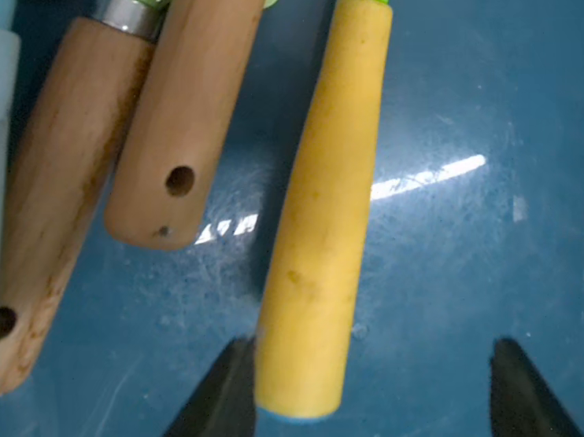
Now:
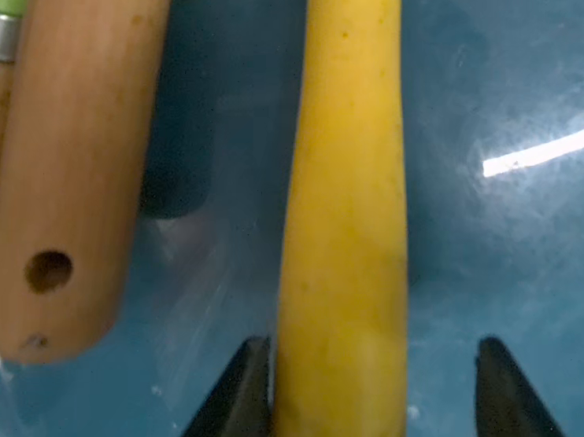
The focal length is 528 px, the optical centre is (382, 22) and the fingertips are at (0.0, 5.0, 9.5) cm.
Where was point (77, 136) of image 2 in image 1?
[212, 89]
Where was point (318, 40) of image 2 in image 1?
[341, 43]
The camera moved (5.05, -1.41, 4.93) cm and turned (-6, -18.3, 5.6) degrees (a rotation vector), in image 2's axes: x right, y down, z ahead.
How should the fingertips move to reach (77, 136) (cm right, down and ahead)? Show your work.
Match in image 1: (212, 89)
Lens distortion: small
Corrected for the turn = (212, 89) rotated by (6, 18.3, -5.6) degrees = (391, 39)
Shift in x = 391 - 77 = 314 px
Pixels from centre = 391 - 382 = 9 px
Depth = (focal length × move right - pixels from centre × move ahead) / shift = (528 × 5.05 - 9 × 4.93) / 314 = (2666.4 - 44.37) / 314 = 2622.03 / 314 = 8.4 cm
Right of the camera = (x - centre x) × depth / focal length = (77 - 382) × 8.4 / 528 = -4.9 cm
Down from the camera = (y - centre y) × depth / focal length = (136 - 22) × 8.4 / 528 = 1.8 cm
Offset = (right, down, depth) - fingertips = (-4.9, 1.8, 8.4) - (0.0, 5.0, 9.5) = (-4.9, -3.2, -1.1) cm
Would the fingertips close on that exact spot? no
